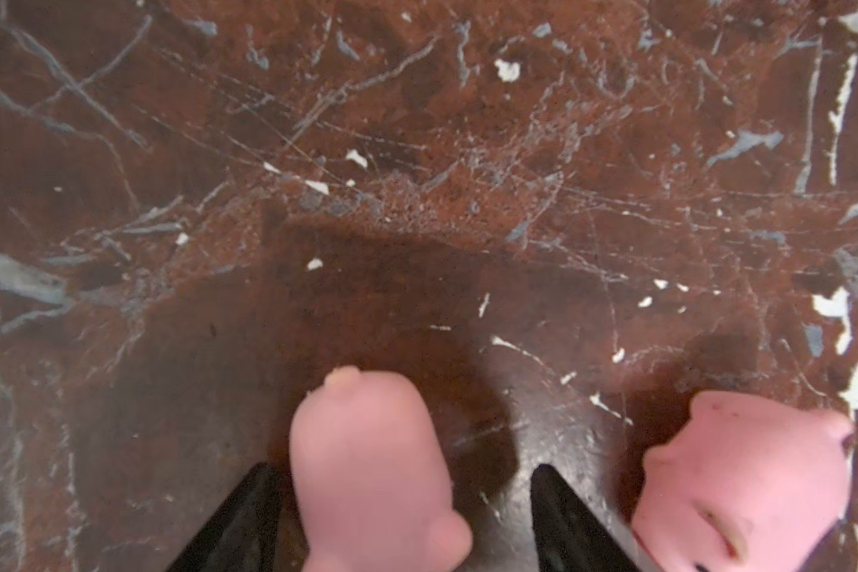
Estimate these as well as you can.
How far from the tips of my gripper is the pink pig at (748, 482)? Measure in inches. 2.8 in
